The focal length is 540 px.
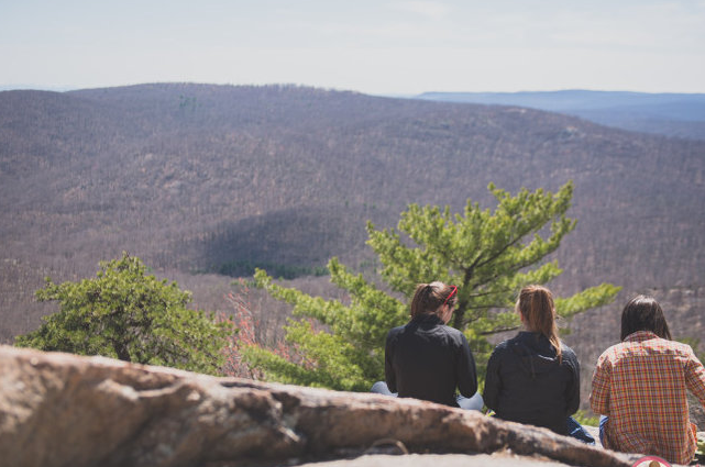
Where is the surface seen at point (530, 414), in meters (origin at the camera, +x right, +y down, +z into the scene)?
(1.11, 1.14, 3.36)

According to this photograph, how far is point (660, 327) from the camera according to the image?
314cm

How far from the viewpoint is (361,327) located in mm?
9556

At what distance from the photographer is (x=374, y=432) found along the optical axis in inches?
99.5

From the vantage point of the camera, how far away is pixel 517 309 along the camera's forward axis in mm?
3506

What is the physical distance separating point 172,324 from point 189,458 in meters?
5.66

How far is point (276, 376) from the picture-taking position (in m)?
10.7

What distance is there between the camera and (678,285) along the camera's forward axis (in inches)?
2317

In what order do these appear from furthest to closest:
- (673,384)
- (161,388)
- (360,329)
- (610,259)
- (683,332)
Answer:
1. (610,259)
2. (683,332)
3. (360,329)
4. (673,384)
5. (161,388)

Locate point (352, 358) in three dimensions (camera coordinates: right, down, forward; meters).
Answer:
(0.00, 2.32, 10.04)

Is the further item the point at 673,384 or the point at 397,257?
the point at 397,257

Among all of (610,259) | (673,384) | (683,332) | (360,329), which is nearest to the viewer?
(673,384)

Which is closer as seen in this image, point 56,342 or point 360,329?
point 56,342

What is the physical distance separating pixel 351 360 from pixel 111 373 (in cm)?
823

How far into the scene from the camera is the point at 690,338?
14433 millimetres

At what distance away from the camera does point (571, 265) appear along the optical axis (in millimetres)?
72702

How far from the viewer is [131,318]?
24.6 feet

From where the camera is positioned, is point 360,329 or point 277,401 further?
point 360,329

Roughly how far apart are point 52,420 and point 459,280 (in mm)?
8210

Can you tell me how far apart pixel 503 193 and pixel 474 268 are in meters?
1.44

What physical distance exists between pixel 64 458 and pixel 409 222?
818cm

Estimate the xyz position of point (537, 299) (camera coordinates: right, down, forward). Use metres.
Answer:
(1.15, 0.41, 3.34)

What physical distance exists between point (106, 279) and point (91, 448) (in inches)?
228
